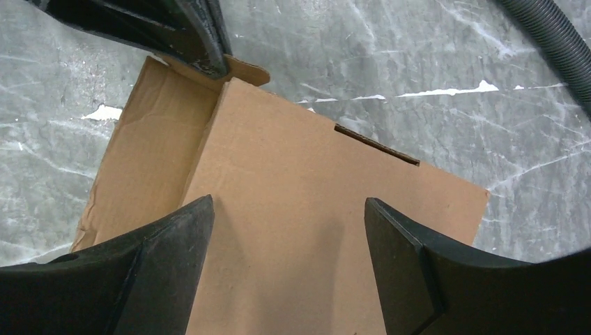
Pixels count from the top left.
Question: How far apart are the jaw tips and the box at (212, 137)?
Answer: 5.0 centimetres

